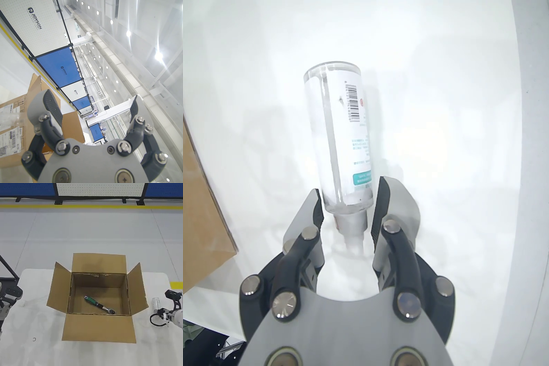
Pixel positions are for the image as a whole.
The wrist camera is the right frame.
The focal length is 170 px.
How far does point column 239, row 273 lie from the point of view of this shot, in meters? Close to 0.228 m.
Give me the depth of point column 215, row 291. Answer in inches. Looks like 10.2 in.
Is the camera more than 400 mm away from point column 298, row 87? no
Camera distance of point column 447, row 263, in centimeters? The camera is 15.8 cm from point column 447, row 263.
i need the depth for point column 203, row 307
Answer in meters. Roughly 0.288 m from the viewpoint.
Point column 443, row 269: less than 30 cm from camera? yes
